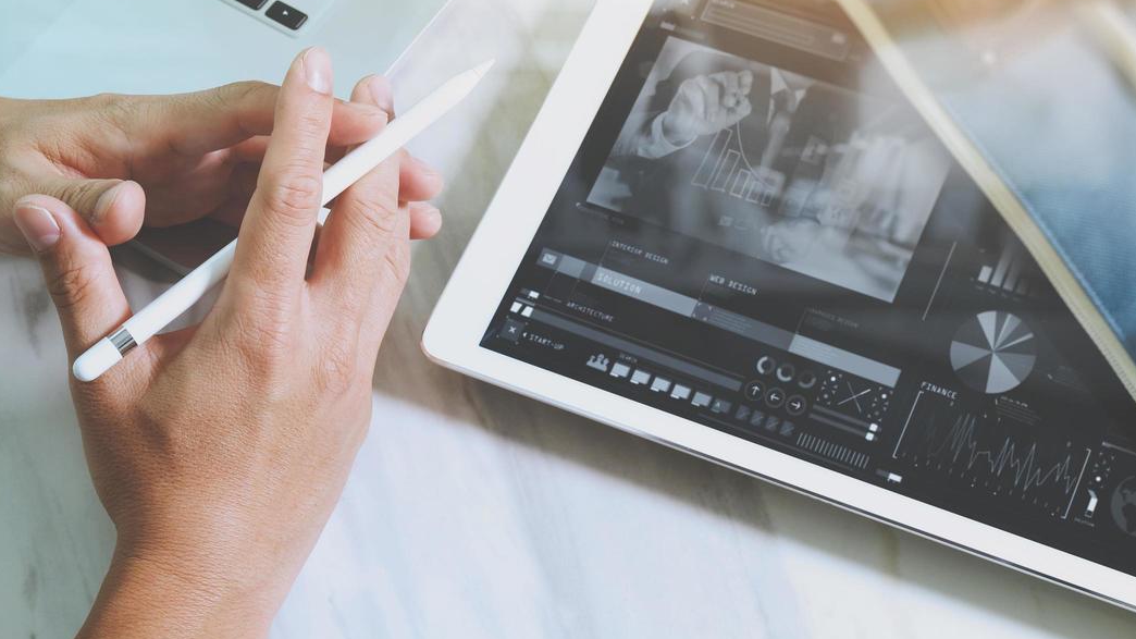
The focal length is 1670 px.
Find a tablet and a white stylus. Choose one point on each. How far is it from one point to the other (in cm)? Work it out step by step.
Tablet: at (814, 294), depth: about 62.6 cm
White stylus: at (225, 254), depth: about 57.2 cm
Offset across the image: about 20.9 cm
Depth offset = 62.6 - 57.2 = 5.4 cm
Total distance = sqrt(offset across the image^2 + depth offset^2) = sqrt(20.9^2 + 5.4^2) = 21.6 cm
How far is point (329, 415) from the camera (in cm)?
57.3
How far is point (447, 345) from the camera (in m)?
0.614
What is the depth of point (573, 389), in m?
0.609
